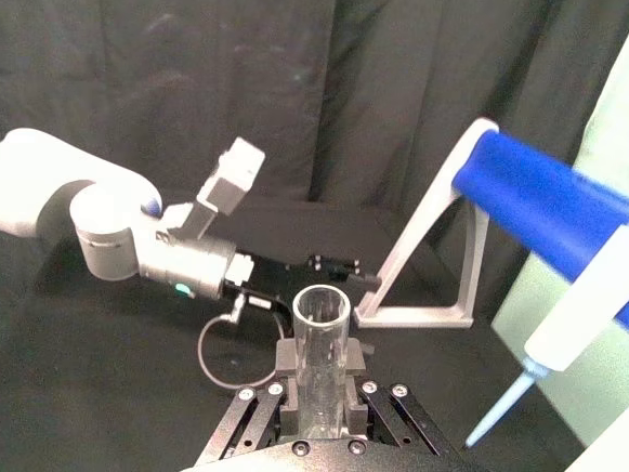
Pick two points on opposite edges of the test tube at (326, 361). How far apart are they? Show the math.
Physical size ≈ 1.7 cm
Opposite edges: (297, 361), (345, 361)
Apparent size = 345 − 297 = 48 px
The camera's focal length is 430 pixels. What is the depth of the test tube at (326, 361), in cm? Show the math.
Distance from the camera = focal length × physical size ÷ apparent size = 430 × 1.7 ÷ 48 = 15.2 cm
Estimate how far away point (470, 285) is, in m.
0.552
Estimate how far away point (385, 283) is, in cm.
52.3
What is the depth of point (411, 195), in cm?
88.0
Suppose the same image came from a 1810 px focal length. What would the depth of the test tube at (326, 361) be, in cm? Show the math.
Distance from the camera = focal length × physical size ÷ apparent size = 1810 × 1.7 ÷ 48 = 64.1 cm
